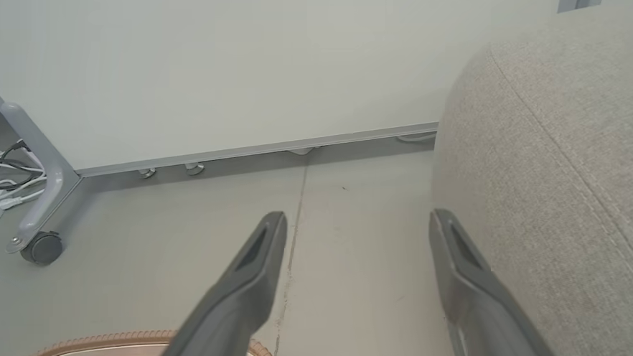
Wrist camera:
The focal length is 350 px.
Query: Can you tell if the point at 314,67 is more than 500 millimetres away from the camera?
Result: yes
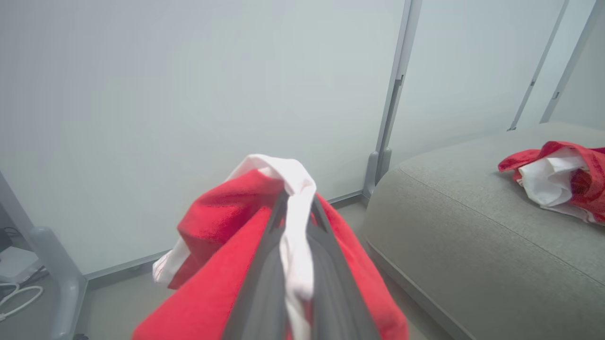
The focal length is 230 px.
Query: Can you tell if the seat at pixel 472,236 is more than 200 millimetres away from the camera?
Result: yes
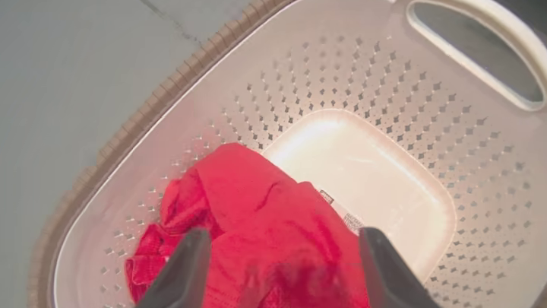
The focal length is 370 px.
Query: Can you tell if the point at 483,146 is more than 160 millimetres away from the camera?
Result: yes
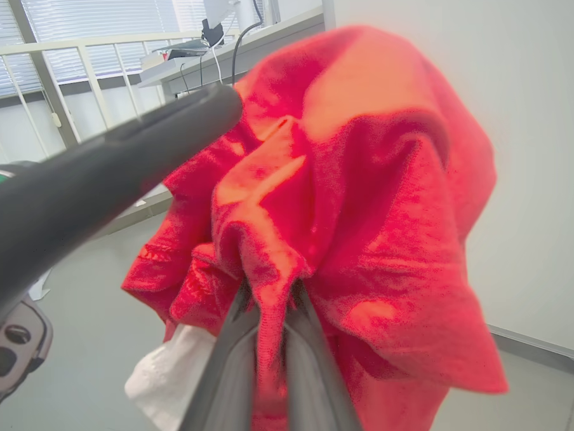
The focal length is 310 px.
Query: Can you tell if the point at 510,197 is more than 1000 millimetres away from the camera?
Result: no
